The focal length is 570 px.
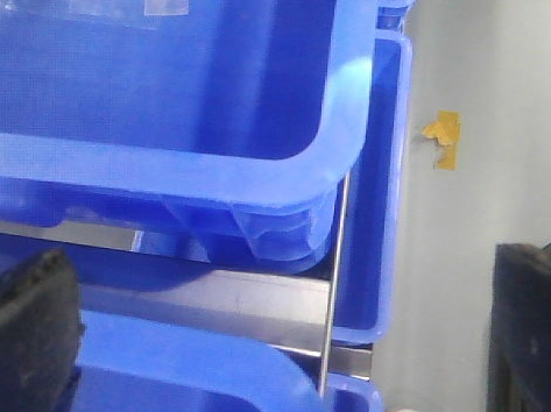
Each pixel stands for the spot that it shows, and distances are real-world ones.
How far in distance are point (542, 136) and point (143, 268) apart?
3.339ft

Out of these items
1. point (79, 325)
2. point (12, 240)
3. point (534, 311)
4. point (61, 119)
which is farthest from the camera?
point (61, 119)

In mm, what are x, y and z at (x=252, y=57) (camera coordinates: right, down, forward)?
(-15, -98, 371)

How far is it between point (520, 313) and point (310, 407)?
3.35 inches

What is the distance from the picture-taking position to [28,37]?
38.5 cm

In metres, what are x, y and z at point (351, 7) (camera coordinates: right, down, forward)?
(0.027, -0.070, 0.195)

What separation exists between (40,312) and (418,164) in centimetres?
110.8

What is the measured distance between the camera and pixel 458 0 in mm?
1246

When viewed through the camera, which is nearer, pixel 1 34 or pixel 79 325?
pixel 79 325

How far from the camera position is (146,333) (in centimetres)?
17.0

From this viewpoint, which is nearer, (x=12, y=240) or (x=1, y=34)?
(x=12, y=240)

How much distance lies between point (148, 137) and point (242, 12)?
10.9cm

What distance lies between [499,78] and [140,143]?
1.011 m

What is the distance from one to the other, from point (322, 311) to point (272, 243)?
5.6 centimetres

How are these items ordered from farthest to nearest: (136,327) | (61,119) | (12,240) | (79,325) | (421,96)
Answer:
(421,96), (61,119), (12,240), (136,327), (79,325)

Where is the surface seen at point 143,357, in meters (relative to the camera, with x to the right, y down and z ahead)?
(-0.038, 0.043, 0.169)

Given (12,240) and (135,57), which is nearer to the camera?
(12,240)

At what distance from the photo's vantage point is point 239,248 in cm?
29.6

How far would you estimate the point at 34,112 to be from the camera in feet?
1.210

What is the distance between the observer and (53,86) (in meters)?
0.374

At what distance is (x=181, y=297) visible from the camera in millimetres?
309

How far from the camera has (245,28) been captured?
1.240 ft

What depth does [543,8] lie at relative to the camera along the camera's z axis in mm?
1201
